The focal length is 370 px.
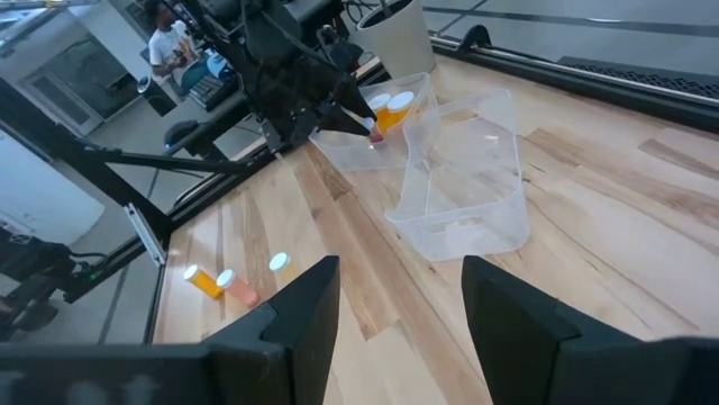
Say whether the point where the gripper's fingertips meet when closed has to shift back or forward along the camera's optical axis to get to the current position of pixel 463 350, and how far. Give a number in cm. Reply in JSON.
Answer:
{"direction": "forward", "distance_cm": 21.7}

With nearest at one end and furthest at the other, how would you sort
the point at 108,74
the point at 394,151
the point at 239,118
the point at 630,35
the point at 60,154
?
1. the point at 394,151
2. the point at 60,154
3. the point at 239,118
4. the point at 630,35
5. the point at 108,74

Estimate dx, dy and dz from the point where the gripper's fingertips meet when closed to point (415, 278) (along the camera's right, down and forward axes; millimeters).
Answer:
(47, 64, 300)

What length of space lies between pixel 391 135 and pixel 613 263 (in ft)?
1.083

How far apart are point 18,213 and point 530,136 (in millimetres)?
4374

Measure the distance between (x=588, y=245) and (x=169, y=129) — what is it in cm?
125.5

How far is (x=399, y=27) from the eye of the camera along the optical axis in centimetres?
66.3

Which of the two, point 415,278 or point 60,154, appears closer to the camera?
point 415,278

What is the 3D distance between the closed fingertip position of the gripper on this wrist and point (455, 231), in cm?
26.7

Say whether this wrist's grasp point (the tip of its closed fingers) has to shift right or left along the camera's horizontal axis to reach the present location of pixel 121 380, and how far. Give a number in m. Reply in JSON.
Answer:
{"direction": "left", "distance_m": 0.036}

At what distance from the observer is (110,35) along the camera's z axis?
4.112m

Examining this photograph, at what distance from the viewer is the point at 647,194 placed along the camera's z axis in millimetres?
342

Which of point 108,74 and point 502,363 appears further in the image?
point 108,74

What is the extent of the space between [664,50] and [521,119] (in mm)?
1606

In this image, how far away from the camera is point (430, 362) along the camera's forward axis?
1.091ft

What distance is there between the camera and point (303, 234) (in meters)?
0.575

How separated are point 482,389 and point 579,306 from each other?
0.108 meters

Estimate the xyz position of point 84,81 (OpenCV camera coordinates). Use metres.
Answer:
(-3.287, -1.450, 4.186)

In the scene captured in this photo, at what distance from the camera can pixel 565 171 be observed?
409 mm

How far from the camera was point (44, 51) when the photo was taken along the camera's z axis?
3.902 metres

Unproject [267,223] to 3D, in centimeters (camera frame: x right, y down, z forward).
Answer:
(-17.4, 3.3, 65.2)

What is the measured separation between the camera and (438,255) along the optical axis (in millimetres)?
406

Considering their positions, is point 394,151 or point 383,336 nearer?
point 383,336

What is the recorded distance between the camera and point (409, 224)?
0.368m

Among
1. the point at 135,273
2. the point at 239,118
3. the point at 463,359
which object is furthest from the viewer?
the point at 239,118

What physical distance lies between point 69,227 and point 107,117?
163.6 cm

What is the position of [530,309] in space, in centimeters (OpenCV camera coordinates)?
(3.1, 2.0, 6.8)
